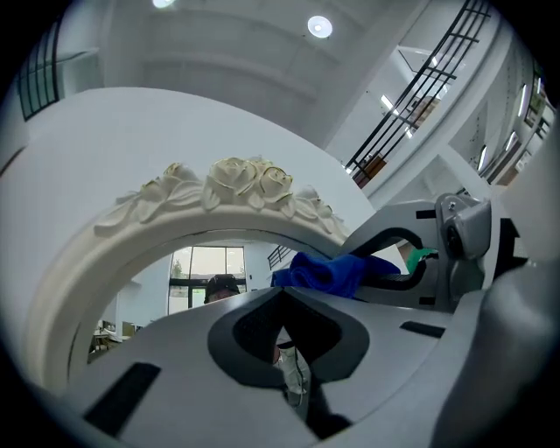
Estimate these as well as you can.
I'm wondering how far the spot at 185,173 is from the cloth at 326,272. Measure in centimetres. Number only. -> 15.7
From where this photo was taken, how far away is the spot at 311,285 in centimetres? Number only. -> 10.4
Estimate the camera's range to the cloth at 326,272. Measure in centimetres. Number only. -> 10.1
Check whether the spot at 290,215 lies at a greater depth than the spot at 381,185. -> no
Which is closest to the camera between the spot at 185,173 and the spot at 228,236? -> spot at 185,173
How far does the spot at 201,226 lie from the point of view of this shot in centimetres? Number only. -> 12.6
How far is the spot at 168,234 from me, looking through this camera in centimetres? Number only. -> 10.4
